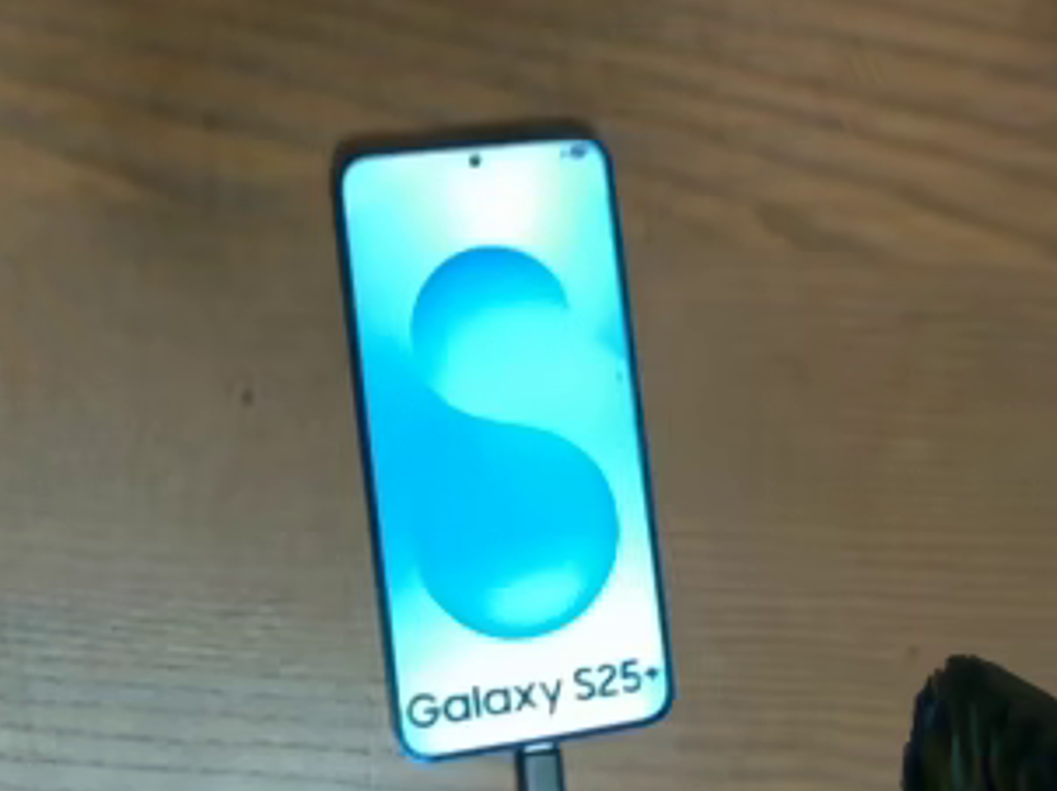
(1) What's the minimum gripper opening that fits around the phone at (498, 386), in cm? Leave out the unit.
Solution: 7.5
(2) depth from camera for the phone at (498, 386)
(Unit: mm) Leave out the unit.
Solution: 297
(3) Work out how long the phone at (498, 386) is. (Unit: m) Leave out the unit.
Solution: 0.159
